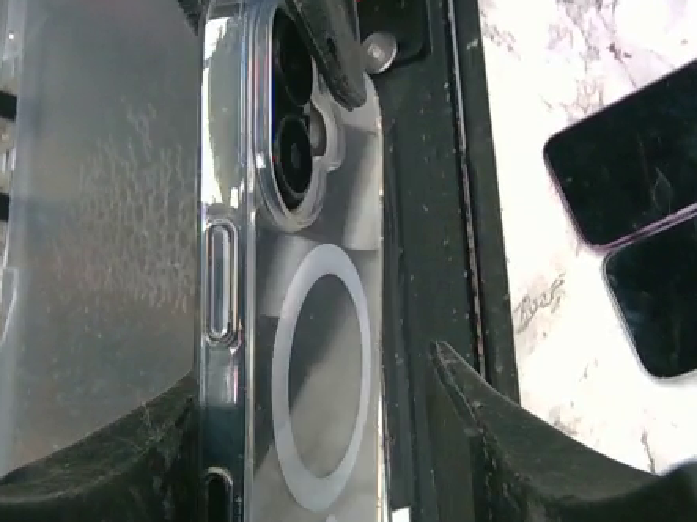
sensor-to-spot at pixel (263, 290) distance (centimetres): 9.9
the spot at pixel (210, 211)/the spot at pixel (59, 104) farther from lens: spot at pixel (59, 104)
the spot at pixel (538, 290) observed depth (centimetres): 33.8
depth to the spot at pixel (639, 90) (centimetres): 31.9
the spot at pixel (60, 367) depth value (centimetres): 56.4
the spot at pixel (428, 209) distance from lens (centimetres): 38.7
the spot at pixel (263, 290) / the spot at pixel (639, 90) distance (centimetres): 29.2
